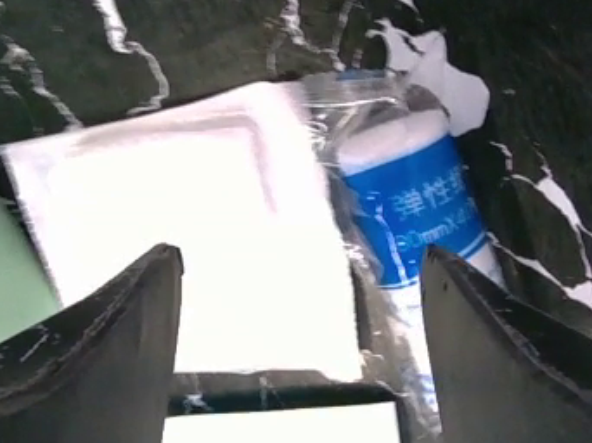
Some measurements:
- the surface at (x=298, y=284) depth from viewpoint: 22.2 cm.
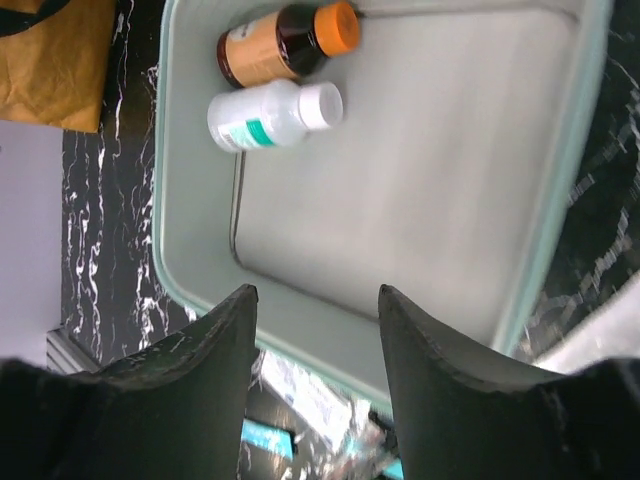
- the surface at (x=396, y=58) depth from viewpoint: 25.0 cm.
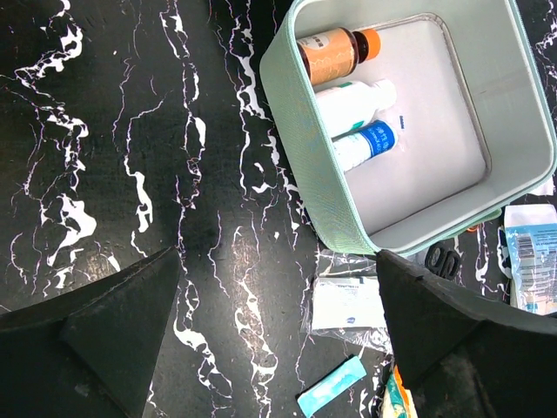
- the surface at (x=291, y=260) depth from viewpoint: 33.6 cm.
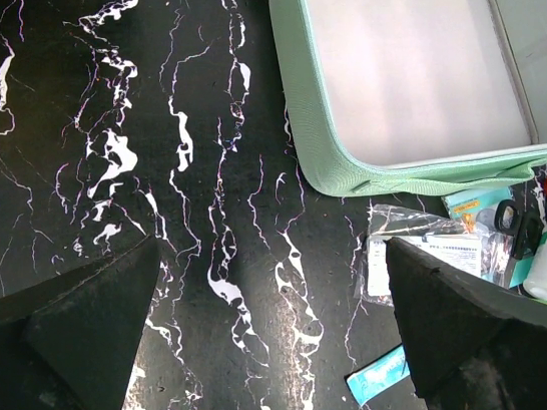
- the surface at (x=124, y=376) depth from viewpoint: 11.8 cm.
